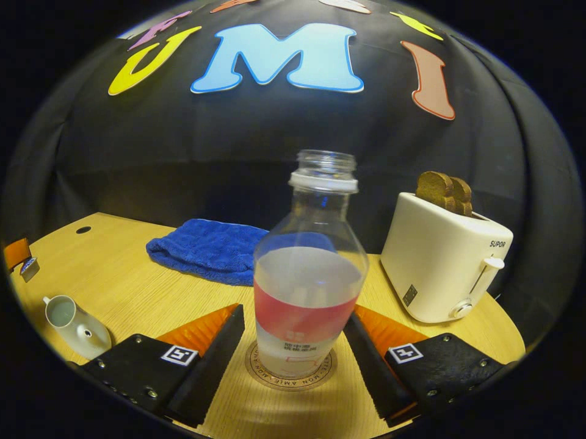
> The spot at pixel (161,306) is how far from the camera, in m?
0.170 m from the camera.
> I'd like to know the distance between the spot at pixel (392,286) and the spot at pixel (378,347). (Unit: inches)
I get 8.8 in.
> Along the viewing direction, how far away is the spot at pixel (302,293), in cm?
Depth: 6.8 cm.
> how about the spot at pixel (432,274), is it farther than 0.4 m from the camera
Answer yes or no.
No
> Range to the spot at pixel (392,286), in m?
About 0.261 m from the camera.
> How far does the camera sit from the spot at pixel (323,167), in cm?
Around 6.9 cm.
